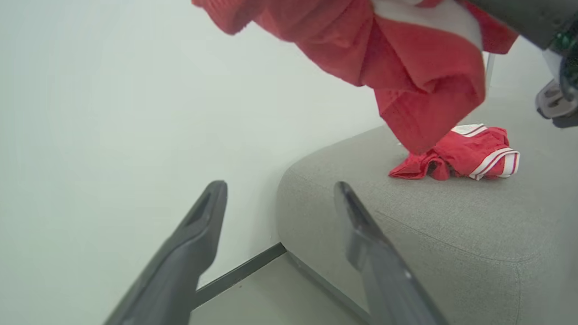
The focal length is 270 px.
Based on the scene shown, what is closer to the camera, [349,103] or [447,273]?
[447,273]

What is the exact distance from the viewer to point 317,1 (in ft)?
0.381

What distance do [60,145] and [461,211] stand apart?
68.8 centimetres

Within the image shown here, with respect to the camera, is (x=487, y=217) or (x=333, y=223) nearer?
(x=487, y=217)

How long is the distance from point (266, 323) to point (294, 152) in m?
0.467

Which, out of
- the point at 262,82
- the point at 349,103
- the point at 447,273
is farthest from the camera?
the point at 349,103

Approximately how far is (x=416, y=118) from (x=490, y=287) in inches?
13.32

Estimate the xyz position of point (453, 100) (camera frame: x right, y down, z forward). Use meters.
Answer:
(0.090, -0.033, 0.149)

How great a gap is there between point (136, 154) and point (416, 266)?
554 mm

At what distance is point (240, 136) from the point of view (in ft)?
2.198

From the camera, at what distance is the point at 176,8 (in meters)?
0.502

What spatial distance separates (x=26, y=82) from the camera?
396 mm

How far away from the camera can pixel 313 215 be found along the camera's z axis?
0.586 metres

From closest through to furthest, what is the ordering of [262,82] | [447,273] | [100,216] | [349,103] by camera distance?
[447,273], [100,216], [262,82], [349,103]

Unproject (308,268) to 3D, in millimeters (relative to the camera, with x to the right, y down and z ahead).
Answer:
(50, 267, 658)

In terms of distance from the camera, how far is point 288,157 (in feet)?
2.585

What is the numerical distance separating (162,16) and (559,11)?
1.811ft

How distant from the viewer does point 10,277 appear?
0.435 meters

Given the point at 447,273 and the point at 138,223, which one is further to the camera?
the point at 138,223

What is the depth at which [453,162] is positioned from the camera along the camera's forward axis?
480mm

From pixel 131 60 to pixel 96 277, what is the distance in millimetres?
456

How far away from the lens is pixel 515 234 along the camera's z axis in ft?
1.263

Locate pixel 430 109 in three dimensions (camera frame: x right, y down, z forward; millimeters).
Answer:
(82, -31, 158)
